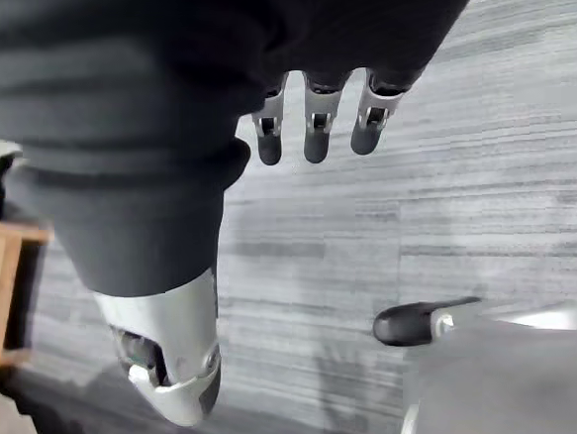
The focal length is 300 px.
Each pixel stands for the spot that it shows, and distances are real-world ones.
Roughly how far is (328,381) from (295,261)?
23.4 cm

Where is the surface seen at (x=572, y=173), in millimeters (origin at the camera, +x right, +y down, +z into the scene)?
(442, -67, 467)

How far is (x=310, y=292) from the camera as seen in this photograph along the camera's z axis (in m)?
0.593

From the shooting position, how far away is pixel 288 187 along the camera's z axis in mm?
656

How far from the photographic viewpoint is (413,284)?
52.3cm

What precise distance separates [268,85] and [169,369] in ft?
0.245

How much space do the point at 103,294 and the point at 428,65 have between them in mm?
684

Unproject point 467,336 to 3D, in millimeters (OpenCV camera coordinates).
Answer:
(172, 115, 286)

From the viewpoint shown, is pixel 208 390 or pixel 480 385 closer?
pixel 208 390

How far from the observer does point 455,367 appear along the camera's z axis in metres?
0.201

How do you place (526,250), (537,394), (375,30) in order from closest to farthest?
(375,30), (537,394), (526,250)

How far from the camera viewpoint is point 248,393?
60.3 cm

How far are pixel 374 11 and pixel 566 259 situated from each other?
564mm

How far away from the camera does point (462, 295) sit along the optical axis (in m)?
0.491

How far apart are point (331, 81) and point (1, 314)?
1187 millimetres

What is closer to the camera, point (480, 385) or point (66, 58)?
point (66, 58)

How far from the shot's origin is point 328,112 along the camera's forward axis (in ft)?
0.571

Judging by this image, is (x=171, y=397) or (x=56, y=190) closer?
(x=56, y=190)

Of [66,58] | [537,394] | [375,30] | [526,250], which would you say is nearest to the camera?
[66,58]

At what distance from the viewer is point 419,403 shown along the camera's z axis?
0.556 feet

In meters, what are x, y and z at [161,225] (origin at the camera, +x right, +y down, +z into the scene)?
(-0.023, 0.002, 0.054)

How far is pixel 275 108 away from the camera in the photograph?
6.14 inches

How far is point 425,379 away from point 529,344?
0.086 m
